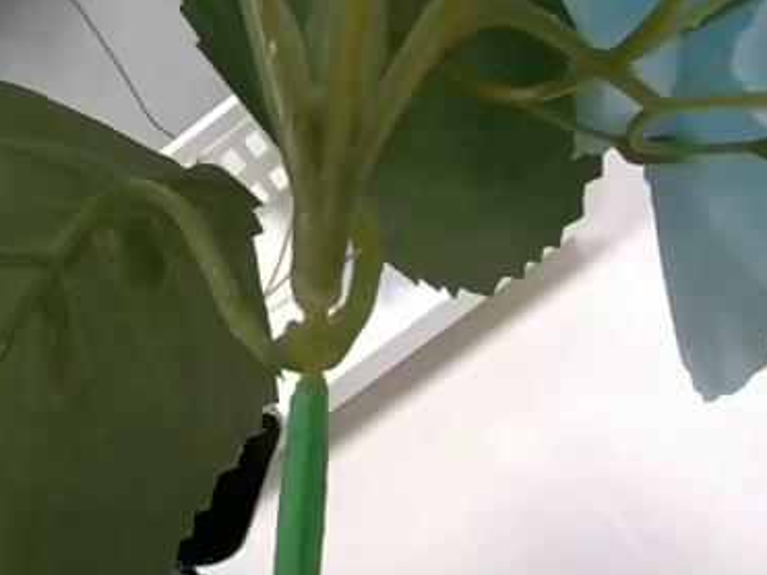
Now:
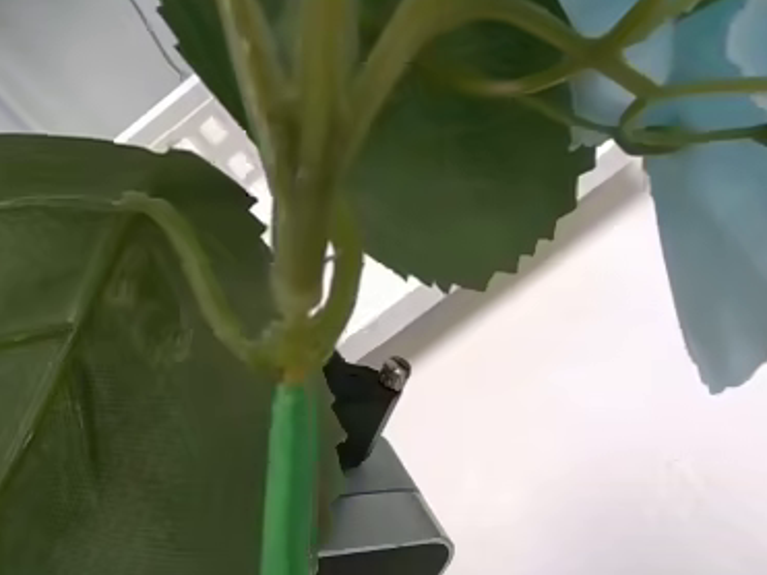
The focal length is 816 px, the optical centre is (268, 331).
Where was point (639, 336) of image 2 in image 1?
[578, 398]
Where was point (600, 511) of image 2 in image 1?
[541, 564]
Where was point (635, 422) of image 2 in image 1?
[574, 480]
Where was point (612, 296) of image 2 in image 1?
[555, 361]
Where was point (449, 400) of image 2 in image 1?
[404, 457]
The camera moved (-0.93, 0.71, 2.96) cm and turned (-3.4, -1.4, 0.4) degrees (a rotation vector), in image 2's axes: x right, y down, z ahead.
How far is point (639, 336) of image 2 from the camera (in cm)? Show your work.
Match in image 1: (578, 398)
Lens distortion: small
Corrected for the turn = (578, 398) rotated by (3.4, 1.4, -0.4) degrees = (600, 348)
Shift in x = 600 - 639 = -39 px
Pixels from centre = 600 - 268 = 332 px
Depth = (focal length × move right - pixels from centre × move ahead) / shift = (816 × (-0.93) - 332 × 2.96) / (-39) = (-758.88 - 982.72) / (-39) = -1741.6 / (-39) = 44.7 cm
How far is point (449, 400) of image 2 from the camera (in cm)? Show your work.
Match in image 1: (404, 457)
Lens distortion: small
Corrected for the turn = (404, 457) rotated by (3.4, 1.4, -0.4) degrees = (424, 407)
Shift in x = 424 - 449 = -25 px
Pixels from centre = 424 - 268 = 156 px
Depth = (focal length × move right - pixels from centre × move ahead) / shift = (816 × (-0.93) - 156 × 2.96) / (-25) = (-758.88 - 461.76) / (-25) = -1220.64 / (-25) = 48.8 cm
